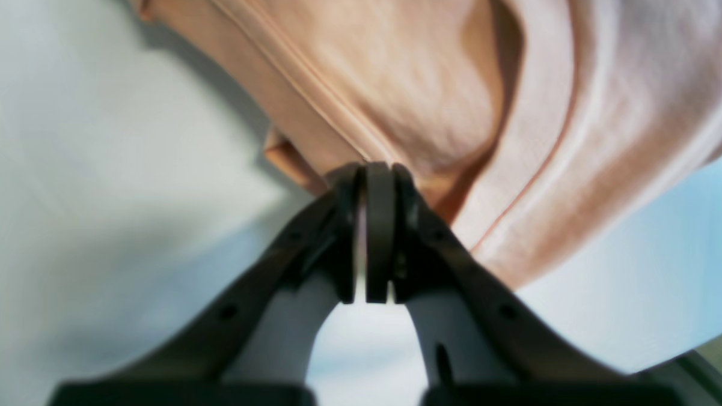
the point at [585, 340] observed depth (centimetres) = 17.3
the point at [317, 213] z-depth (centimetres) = 9.3
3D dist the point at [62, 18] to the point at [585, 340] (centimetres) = 30.3
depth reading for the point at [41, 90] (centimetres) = 15.8
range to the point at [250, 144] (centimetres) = 15.6
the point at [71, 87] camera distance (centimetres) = 15.7
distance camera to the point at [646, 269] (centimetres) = 16.0
